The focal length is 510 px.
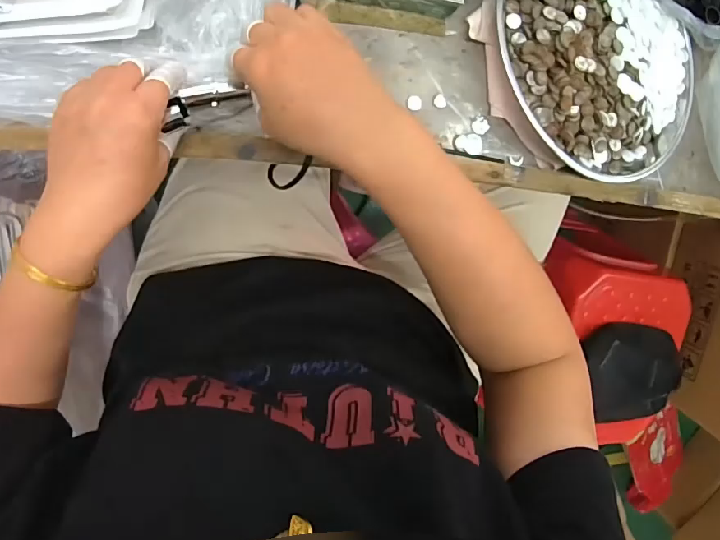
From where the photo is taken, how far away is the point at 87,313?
2.186 feet

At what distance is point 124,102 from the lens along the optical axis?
249 millimetres

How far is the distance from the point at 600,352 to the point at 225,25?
1.970 feet

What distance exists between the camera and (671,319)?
0.698m

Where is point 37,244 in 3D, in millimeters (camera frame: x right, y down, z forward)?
(-187, -13, 255)

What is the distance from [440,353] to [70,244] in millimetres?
299

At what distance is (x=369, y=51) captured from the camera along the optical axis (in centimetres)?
37.4

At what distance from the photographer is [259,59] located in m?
0.277

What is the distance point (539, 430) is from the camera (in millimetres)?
296

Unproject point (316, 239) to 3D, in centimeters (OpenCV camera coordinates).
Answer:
(-4.2, -3.0, 49.4)

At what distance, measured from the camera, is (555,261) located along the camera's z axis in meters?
0.686

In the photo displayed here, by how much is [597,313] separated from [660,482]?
105.5 cm

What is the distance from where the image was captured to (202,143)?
1.124ft

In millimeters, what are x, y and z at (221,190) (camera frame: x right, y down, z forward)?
(-136, -79, 485)

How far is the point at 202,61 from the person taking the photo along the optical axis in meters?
0.332
